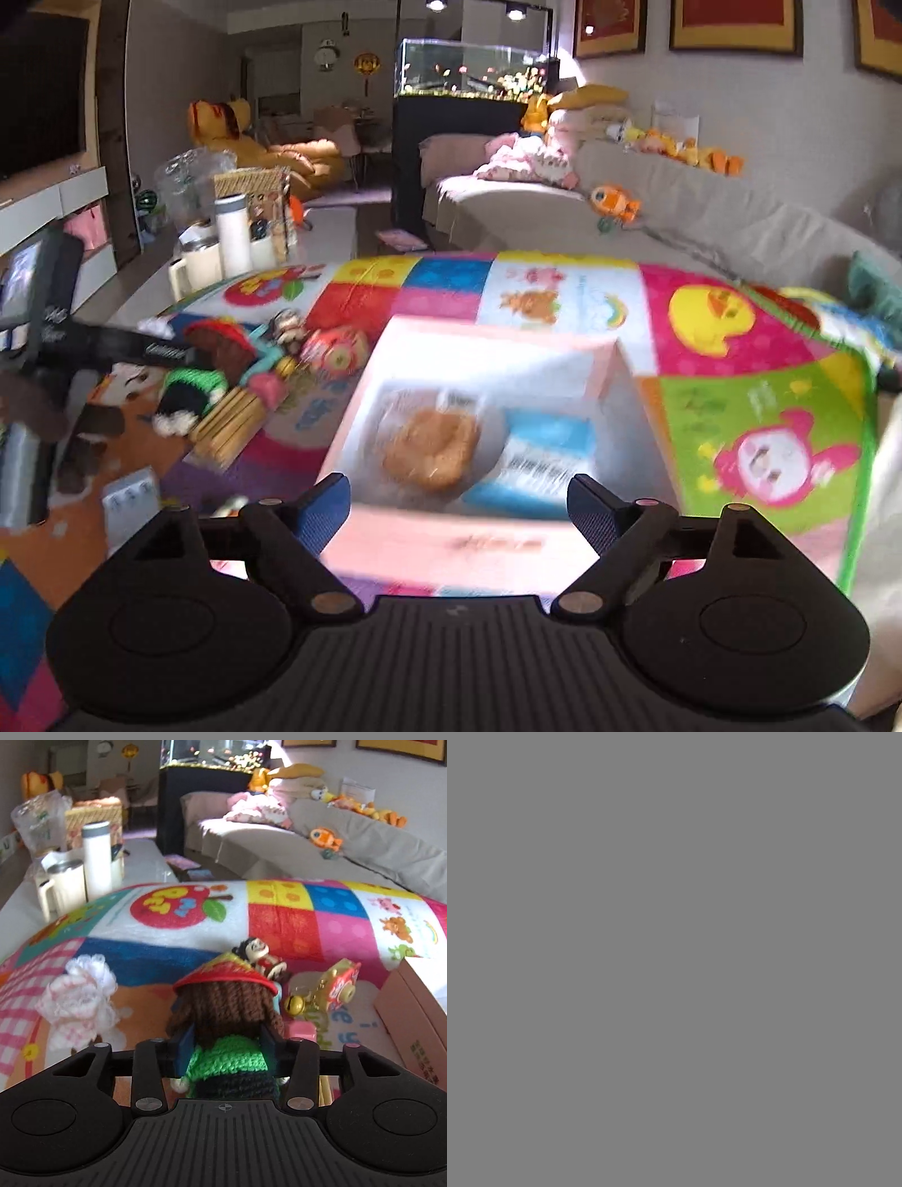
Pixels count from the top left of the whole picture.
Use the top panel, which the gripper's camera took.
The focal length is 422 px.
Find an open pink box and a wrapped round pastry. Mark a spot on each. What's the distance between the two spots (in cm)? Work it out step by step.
Open pink box: pixel (480, 540), depth ≈ 18.6 cm
Wrapped round pastry: pixel (431, 446), depth ≈ 27.1 cm
Gap in the image plane ≈ 4.2 cm
Depth gap = 27.1 - 18.6 = 8.5 cm
Straight-line distance = √(gap in the image plane² + depth gap²) = √(4.2² + 8.5²) = 9.5 cm
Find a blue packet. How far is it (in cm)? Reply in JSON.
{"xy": [541, 456], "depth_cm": 24.6}
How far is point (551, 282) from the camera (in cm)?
48.8
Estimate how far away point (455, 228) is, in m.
1.50
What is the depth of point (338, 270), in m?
0.52
